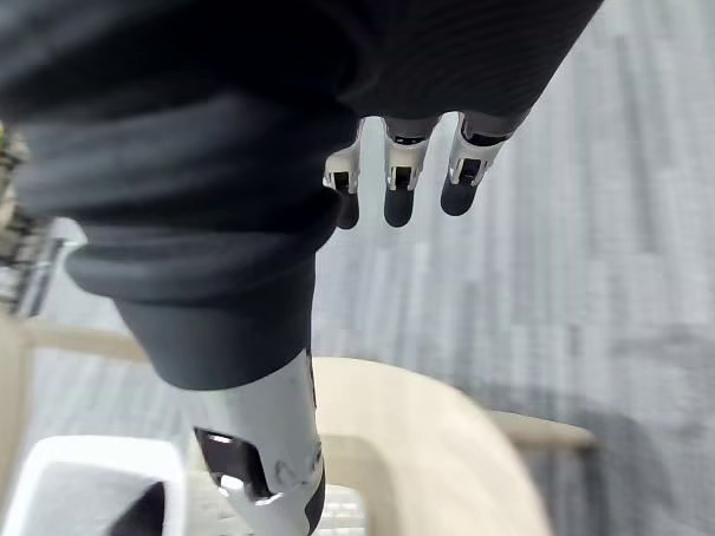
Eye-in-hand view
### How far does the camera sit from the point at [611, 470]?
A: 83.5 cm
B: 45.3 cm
B

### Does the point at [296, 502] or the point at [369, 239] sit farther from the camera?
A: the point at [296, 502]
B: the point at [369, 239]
B

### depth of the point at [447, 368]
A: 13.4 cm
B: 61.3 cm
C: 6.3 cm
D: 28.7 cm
B

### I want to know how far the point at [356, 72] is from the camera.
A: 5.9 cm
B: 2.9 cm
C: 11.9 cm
A

